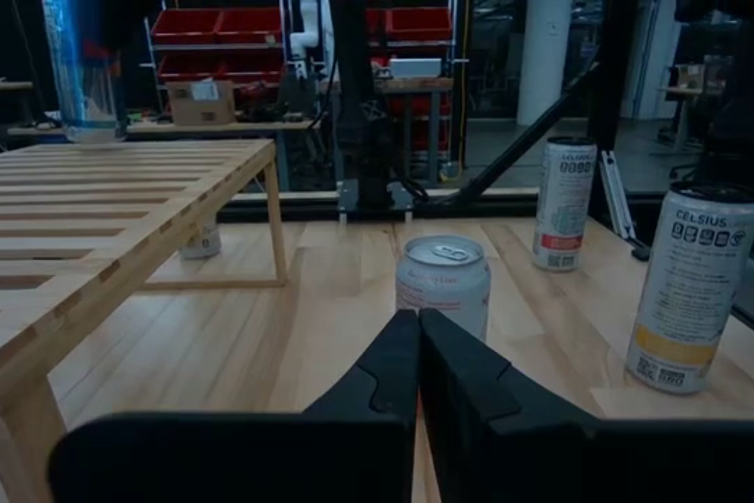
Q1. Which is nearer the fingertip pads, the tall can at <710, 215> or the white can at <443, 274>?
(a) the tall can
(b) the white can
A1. (b)

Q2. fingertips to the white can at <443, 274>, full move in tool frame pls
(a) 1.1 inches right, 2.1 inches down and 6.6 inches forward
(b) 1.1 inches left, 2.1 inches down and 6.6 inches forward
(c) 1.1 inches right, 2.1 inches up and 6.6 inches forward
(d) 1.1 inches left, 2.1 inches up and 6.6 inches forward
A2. (a)

